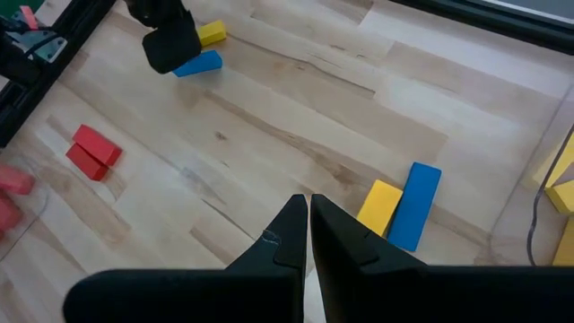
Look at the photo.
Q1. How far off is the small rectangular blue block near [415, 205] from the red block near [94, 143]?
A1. ~45.7 cm

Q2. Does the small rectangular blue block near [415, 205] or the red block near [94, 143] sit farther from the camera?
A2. the red block

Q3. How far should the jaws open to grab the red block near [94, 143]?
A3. ~3.2 cm

